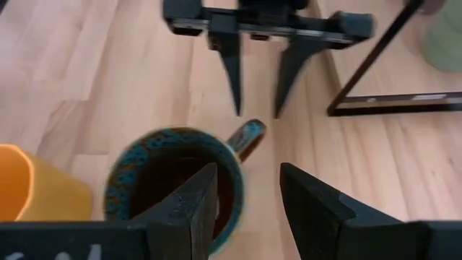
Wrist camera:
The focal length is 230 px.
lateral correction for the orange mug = 0.161 m to the left
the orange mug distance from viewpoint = 0.188 m
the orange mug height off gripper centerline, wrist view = 0.059 m down
